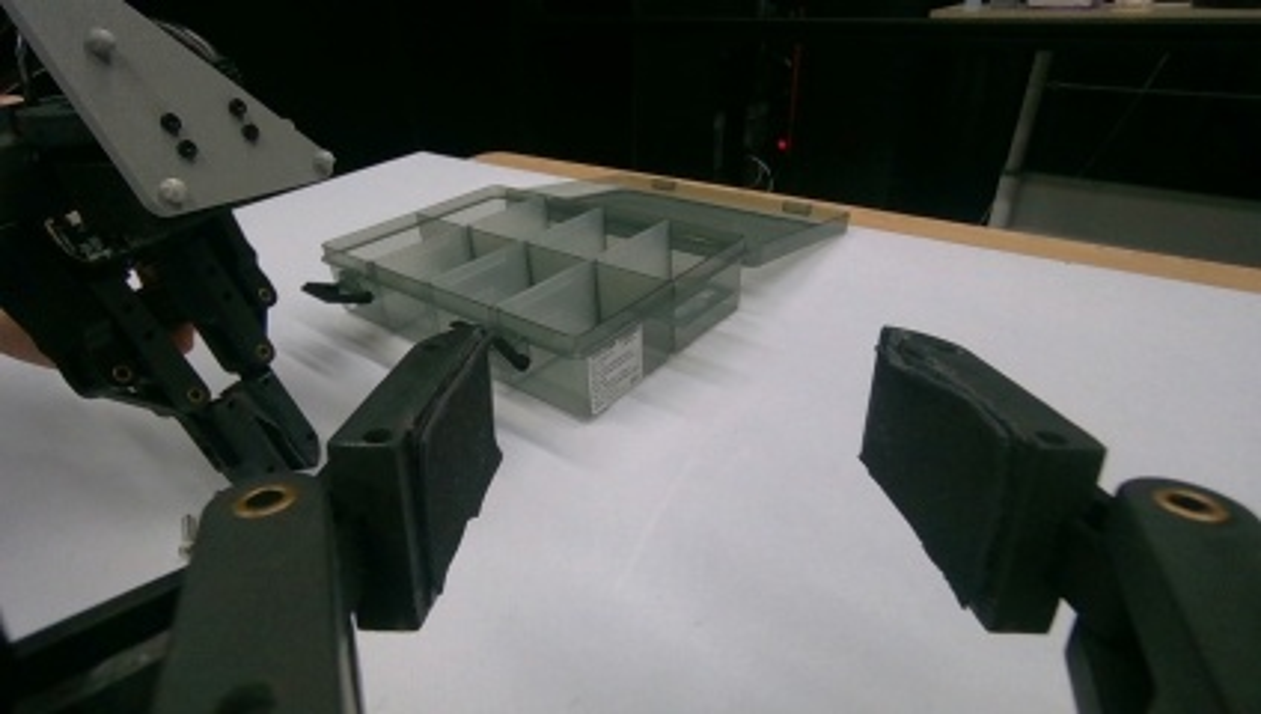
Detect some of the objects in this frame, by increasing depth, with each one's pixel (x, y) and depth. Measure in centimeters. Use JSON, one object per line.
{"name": "small metal screw", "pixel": [102, 43], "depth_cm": 15.5}
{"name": "small metal screw", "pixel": [173, 191], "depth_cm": 16.7}
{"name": "clear plastic compartment box", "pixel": [599, 284], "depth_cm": 31.8}

